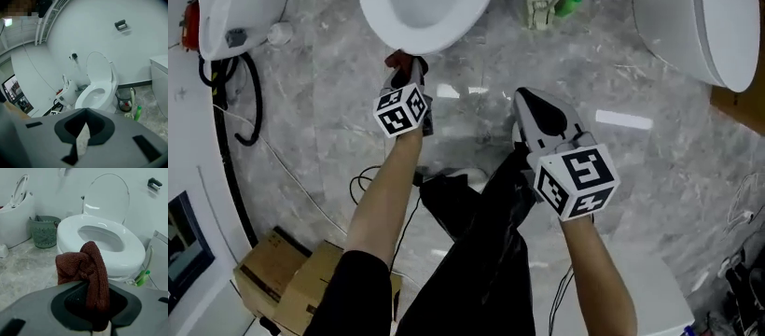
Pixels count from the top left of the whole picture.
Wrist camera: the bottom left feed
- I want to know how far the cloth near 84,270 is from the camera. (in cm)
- approximately 9.9 cm
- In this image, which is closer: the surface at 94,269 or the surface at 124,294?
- the surface at 124,294
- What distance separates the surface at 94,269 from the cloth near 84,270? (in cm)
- approximately 1.7 cm
